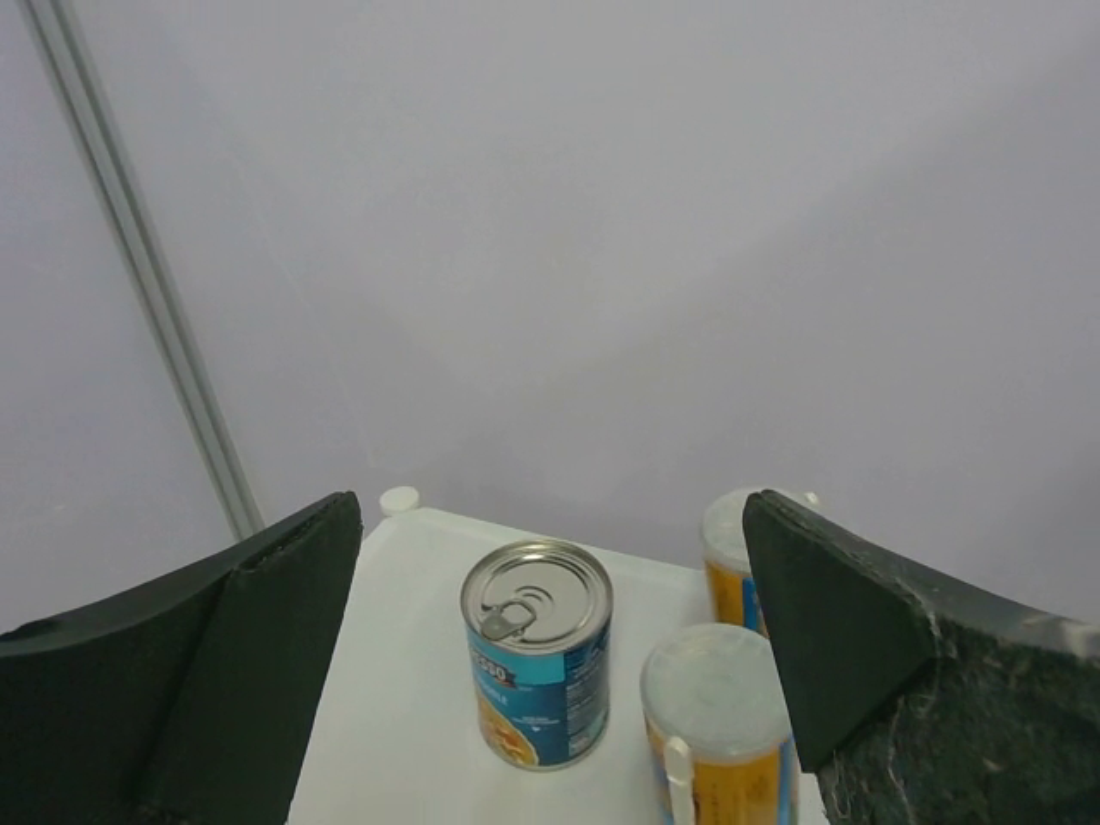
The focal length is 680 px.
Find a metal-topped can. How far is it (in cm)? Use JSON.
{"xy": [537, 597], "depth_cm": 38.1}
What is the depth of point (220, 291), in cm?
74.3
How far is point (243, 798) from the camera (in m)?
0.095
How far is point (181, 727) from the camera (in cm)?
8.0
